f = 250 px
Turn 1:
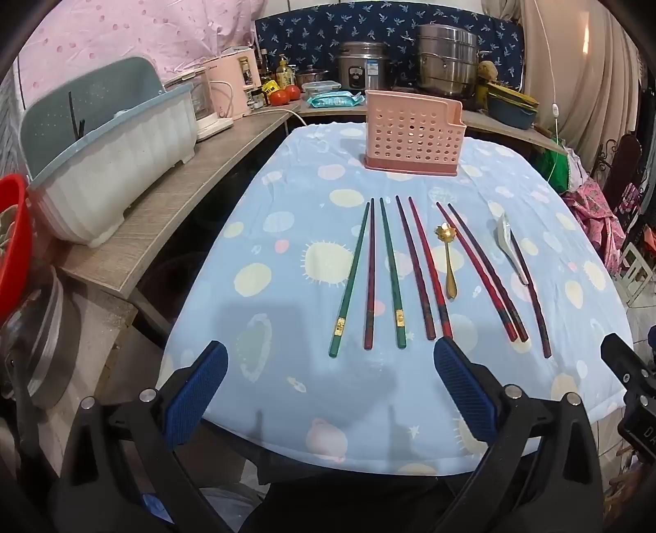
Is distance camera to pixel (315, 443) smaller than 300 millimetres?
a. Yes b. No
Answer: a
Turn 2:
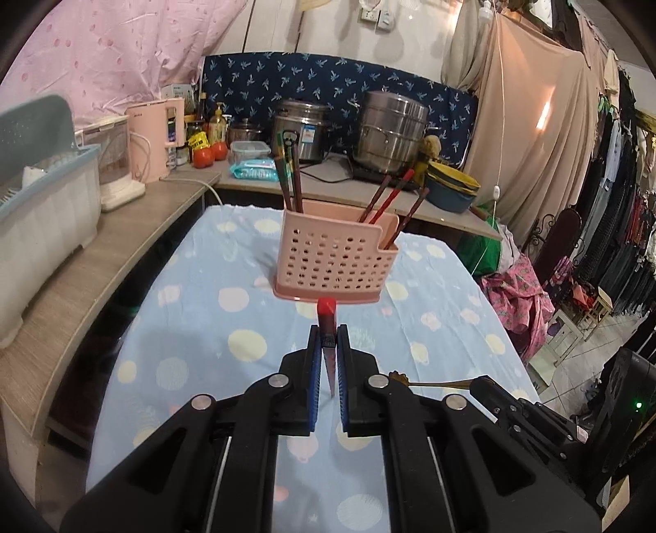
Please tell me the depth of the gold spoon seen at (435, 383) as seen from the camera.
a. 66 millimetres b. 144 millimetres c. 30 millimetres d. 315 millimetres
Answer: d
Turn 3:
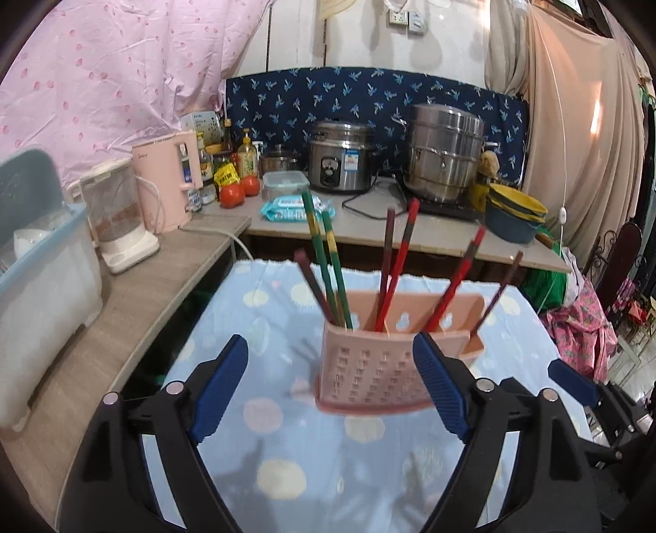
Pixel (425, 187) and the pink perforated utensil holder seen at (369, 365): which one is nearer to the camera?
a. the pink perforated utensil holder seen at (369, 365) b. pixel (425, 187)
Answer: a
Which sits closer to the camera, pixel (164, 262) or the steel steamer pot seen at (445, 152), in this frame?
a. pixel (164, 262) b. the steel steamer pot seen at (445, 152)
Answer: a
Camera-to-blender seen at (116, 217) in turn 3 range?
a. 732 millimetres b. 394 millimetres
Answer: b
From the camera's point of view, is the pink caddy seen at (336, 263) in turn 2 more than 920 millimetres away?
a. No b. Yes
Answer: a
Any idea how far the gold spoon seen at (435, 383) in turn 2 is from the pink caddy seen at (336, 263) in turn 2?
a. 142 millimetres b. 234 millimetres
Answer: b
